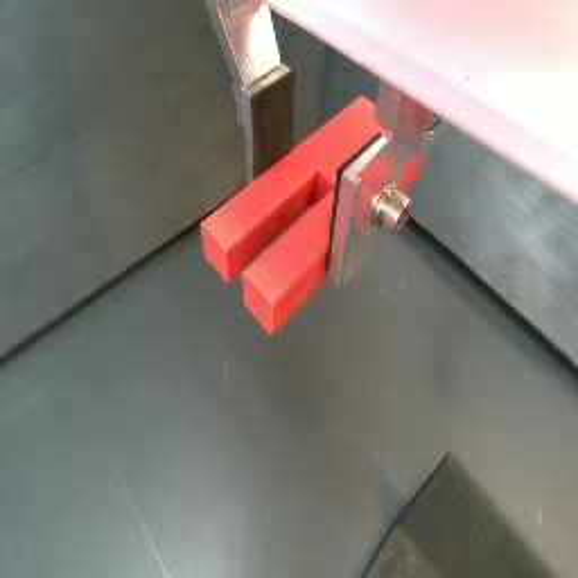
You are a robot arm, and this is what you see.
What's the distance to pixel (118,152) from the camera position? Looking through the camera, pixel (118,152) is about 24.0 centimeters away.
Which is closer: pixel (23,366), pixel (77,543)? From the camera's viewpoint, the closer of pixel (23,366) and pixel (77,543) is pixel (77,543).
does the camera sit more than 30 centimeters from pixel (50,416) No
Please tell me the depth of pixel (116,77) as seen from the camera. The estimated depth of pixel (116,77) from the camera is 23.6 centimeters.
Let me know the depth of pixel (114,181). Pixel (114,181) lies at roughly 24.1 centimeters from the camera.
